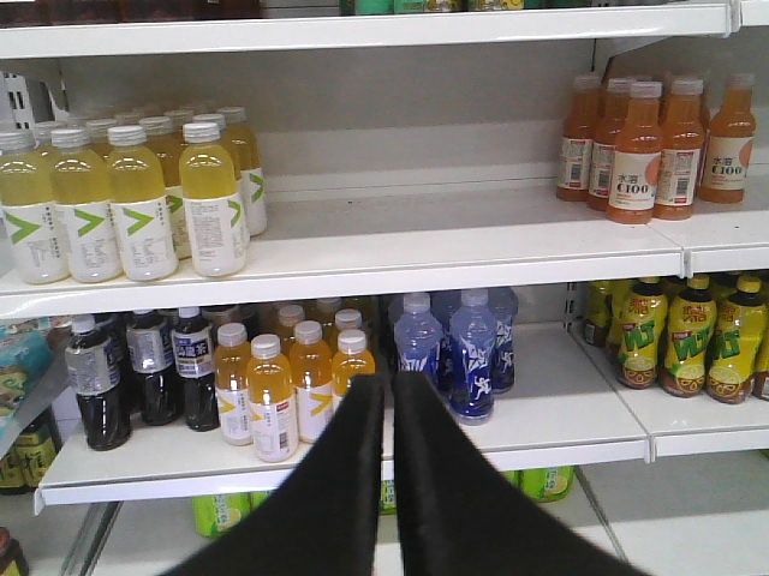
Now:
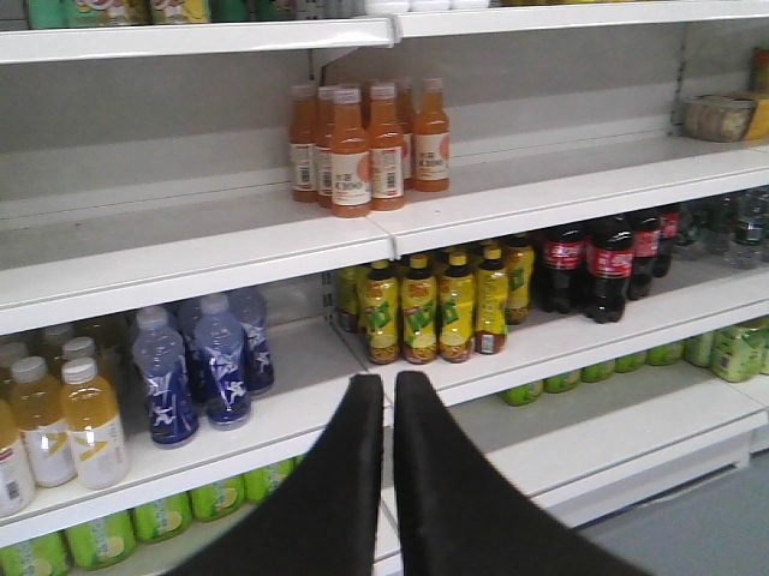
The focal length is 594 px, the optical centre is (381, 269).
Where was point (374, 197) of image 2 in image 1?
[657, 203]
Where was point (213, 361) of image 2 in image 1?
[465, 353]
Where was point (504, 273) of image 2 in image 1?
out of view
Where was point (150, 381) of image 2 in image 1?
[407, 362]
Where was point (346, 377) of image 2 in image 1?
[595, 395]
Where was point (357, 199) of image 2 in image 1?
[640, 204]
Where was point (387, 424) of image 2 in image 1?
[648, 457]
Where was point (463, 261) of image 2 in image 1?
[756, 288]
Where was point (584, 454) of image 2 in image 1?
out of view
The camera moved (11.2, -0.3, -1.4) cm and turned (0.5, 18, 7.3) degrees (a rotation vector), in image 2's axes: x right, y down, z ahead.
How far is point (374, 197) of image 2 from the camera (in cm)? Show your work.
In image 1: (657, 203)
Lens distortion: small
With the camera's turn undone = (657, 203) rotated by (-0.5, -18, -7.3) degrees = (444, 193)
Parallax in x = 444 - 374 = 70 px
Pixels from centre = 444 - 381 = 63 px
Depth = (focal length * move right - pixels from centre * move ahead) / parallax = (594 * 11.2 - 63 * (-1.4)) / 70 = (6652.8 - (-88.2)) / 70 = 6741 / 70 = 96.3 cm
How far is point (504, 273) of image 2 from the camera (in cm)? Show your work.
In image 1: out of view, so can't triangulate
Estimated depth: about 106.1 cm
